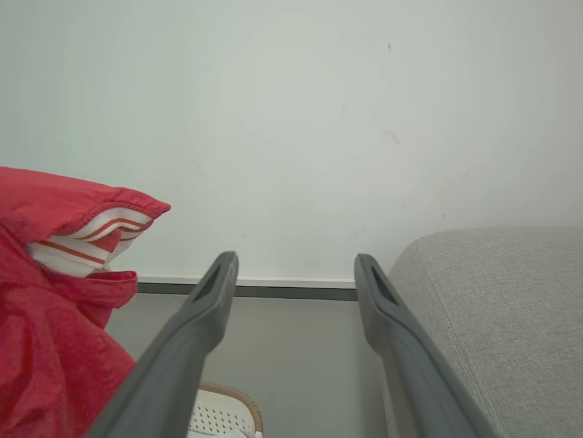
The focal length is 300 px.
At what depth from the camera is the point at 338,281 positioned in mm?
784

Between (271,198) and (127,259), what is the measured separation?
1.521 ft

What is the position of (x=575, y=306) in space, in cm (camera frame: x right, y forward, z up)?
(26.7, 25.6, -8.2)

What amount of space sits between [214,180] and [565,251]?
64.9 centimetres

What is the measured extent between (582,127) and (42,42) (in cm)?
110.9

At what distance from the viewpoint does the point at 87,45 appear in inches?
24.53

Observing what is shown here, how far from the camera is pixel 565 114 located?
555mm

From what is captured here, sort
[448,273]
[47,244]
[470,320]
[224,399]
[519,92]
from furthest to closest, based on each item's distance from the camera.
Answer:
[519,92] → [224,399] → [448,273] → [470,320] → [47,244]

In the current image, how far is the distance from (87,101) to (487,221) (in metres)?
0.940

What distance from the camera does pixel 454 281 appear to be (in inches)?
13.33

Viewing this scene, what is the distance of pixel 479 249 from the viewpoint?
375 mm

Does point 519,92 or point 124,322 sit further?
point 124,322

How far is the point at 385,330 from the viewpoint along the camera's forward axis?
0.074 meters

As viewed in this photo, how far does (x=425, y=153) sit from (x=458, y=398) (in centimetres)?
64.6

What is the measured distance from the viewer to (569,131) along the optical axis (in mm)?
567

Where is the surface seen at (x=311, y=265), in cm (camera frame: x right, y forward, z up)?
(5.4, 78.2, -12.3)

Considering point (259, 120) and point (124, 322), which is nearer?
point (259, 120)

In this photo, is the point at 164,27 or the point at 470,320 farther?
the point at 164,27

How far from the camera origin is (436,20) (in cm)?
52.8

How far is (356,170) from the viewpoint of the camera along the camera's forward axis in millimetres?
660

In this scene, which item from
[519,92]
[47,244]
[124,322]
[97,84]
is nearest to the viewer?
[47,244]

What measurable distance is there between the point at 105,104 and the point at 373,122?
1.896 ft

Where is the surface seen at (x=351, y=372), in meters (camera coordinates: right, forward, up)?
(0.129, 0.608, -0.329)
